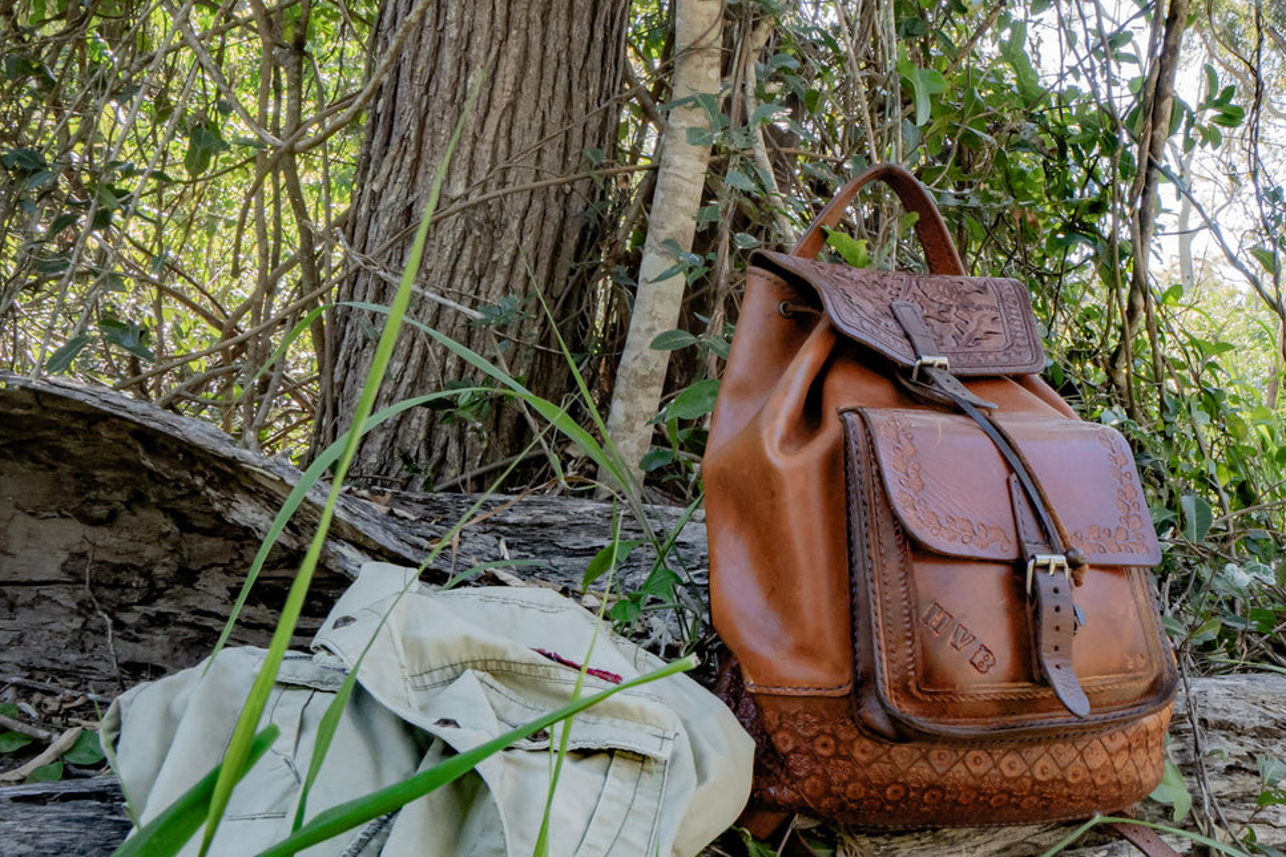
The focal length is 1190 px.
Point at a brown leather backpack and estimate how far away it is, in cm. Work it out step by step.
Position in the image: (927, 550)
Endpoints: (817, 222), (1014, 815)
Apparent span = √((1014 - 817)² + (815 - 222)²) = 625 px
True span ≈ 40.8 cm
Distance = focal length · true span / apparent span = 1190 · 40.8 / 625 = 77.7 cm
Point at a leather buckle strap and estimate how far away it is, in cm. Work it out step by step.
Position in the image: (1027, 520)
Endpoints: (907, 300), (1092, 708)
Apparent span = √((1092 - 907)² + (708 - 300)²) = 448 px
True span ≈ 28.2 cm
Distance = focal length · true span / apparent span = 1190 · 28.2 / 448 = 74.9 cm
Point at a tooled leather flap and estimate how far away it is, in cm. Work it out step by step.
Position in the image: (983, 502)
Endpoints: (875, 456), (1152, 517)
Apparent span = √((1152 - 875)² + (517 - 456)²) = 284 px
True span ≈ 18.9 cm
Distance = focal length · true span / apparent span = 1190 · 18.9 / 284 = 79.2 cm
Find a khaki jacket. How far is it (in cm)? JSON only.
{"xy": [427, 848], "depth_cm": 63.2}
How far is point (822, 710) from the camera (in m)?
0.750
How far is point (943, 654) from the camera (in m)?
0.732
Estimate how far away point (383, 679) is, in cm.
70.7
